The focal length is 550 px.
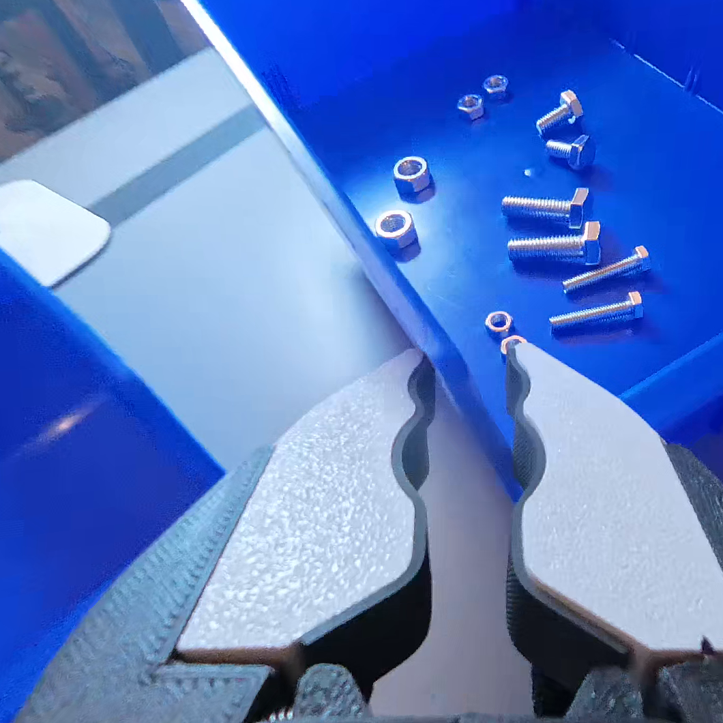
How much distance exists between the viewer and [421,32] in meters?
0.321

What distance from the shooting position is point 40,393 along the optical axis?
34.1 cm

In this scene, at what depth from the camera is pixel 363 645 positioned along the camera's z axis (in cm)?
6.8

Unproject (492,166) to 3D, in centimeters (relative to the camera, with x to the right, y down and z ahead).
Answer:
(6.7, -9.5, 26.3)

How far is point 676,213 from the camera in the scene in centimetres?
21.4

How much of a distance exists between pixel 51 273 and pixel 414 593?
404 mm

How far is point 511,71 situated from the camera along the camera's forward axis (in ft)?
0.970

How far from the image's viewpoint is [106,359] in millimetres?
172

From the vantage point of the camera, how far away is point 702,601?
0.196ft

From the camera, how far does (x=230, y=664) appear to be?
6.5 centimetres

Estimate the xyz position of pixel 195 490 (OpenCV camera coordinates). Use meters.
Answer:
(-0.069, 0.058, 0.266)

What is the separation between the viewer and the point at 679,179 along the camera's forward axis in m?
0.223

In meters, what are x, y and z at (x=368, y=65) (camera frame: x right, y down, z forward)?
(0.010, -0.167, 0.325)
